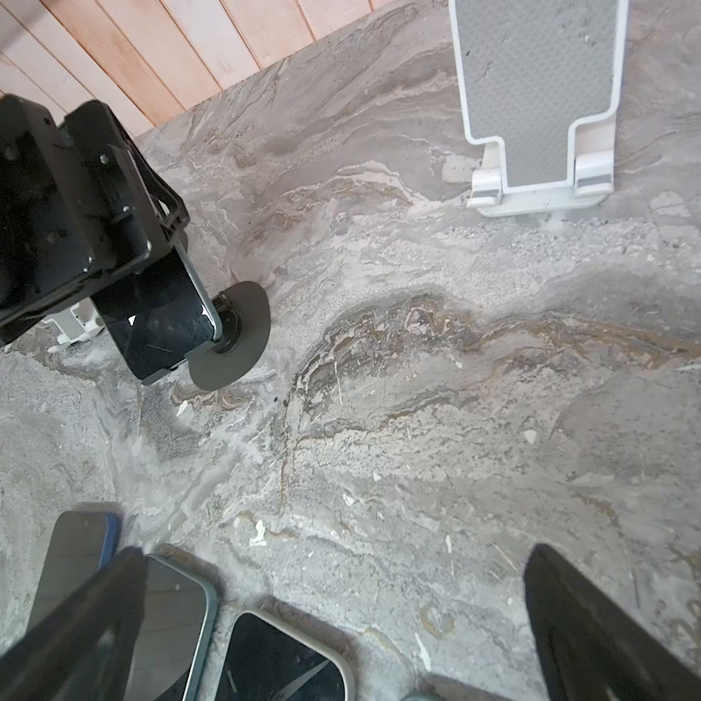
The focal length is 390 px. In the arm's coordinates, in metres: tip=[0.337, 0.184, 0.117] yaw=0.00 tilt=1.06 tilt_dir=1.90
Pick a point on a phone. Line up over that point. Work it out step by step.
Phone: at (281, 665)
Going straight down, the gripper lands at: (447, 568)
Offset right in the image ≈ -0.080 m
Offset up in the image ≈ -0.037 m
Image right, in the arm's axes = (cos(yaw), sin(yaw)) = (cos(0.00), sin(0.00)) = (1.000, 0.000)
Image up, in the arm's axes = (-sin(yaw), cos(yaw)) = (0.000, 1.000)
Move = offset right × image right + offset up × image up = -0.080 × (1.000, 0.000) + (-0.037) × (0.000, 1.000) = (-0.080, -0.037) m
New position = tip + move = (0.337, 0.184) + (-0.080, -0.037) = (0.257, 0.147) m
Distance to move = √((-0.080)² + (-0.037)²) = 0.088 m
Lined up to begin with (within 0.02 m)? 0.088 ≥ 0.02, so no
